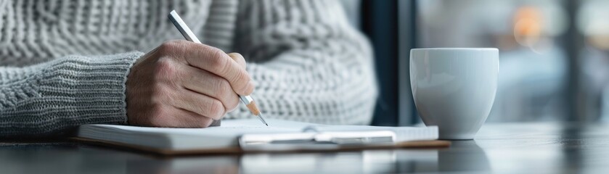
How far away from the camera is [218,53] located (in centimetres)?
79

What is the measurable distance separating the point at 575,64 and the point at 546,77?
1.72 feet

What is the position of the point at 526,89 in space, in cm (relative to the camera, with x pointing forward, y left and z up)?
(477, -134, -2)

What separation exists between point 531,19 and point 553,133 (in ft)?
12.8

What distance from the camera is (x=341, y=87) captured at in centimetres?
138

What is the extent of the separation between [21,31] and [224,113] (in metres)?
0.55

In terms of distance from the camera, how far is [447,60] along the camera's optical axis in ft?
2.49

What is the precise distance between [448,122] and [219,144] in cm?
28

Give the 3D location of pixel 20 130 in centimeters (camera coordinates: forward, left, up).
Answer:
(93, 33, -5)

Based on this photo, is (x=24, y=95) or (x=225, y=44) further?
(x=225, y=44)

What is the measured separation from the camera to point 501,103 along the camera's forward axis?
4793mm

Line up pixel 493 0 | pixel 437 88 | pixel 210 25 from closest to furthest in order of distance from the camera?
pixel 437 88 → pixel 210 25 → pixel 493 0

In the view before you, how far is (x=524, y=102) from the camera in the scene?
4809 millimetres

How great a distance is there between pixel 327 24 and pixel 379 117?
2.69ft

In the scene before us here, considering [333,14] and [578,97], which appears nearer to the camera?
[333,14]

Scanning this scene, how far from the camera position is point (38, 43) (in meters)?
1.25

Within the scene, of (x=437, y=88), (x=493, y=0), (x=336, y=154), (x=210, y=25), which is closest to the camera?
(x=336, y=154)

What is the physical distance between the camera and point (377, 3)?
219cm

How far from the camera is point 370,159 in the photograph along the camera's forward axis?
0.55m

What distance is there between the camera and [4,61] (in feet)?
4.03

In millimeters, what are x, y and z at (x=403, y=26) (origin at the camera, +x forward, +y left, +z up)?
(2242, -282, 172)

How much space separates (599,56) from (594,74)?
122 mm

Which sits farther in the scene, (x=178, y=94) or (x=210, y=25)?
(x=210, y=25)
